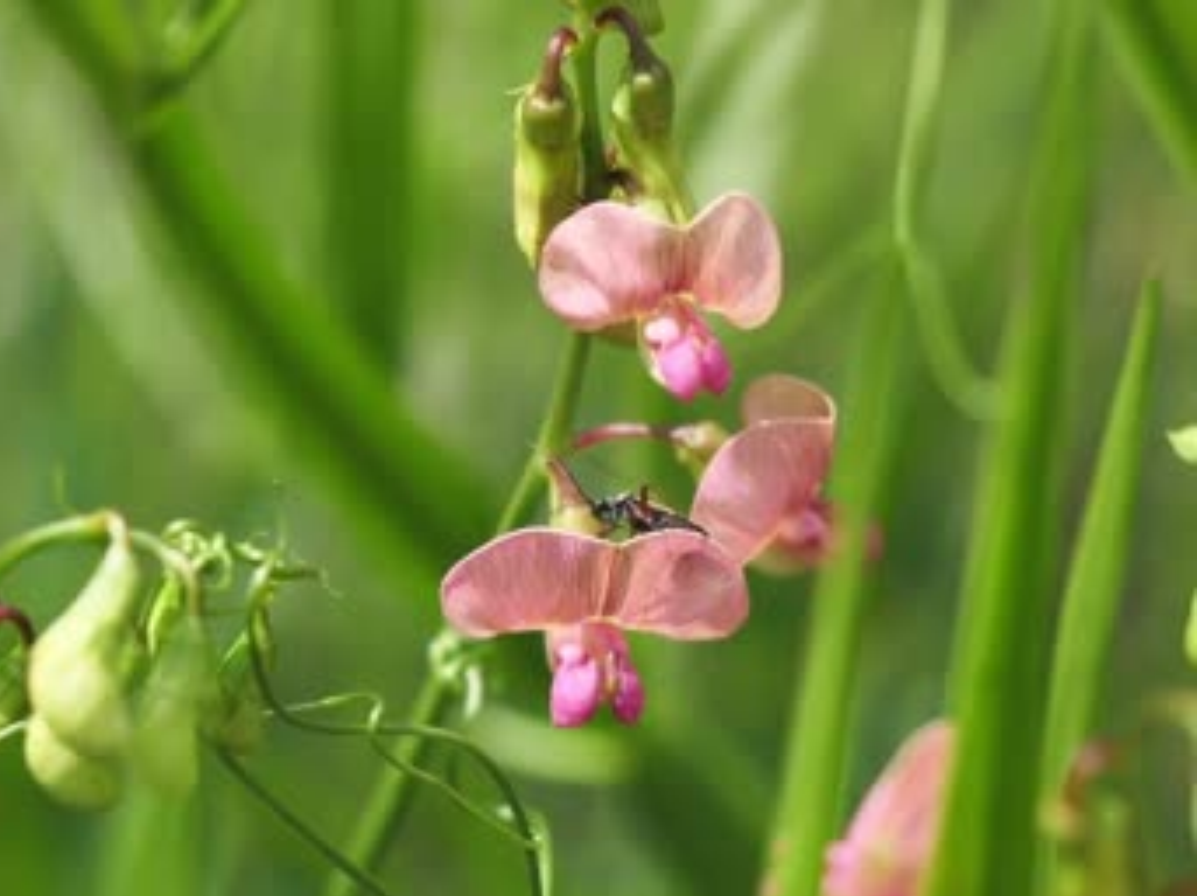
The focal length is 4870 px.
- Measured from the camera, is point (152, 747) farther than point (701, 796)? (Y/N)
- N
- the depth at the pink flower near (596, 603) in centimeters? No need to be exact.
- ~29 centimeters
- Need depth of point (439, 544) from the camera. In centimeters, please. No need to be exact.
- ~37 centimeters
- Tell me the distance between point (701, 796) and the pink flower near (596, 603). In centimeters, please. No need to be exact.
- ~9 centimeters
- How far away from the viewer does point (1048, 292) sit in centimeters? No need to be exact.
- ~28 centimeters
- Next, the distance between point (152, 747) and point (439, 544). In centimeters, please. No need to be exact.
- ~10 centimeters
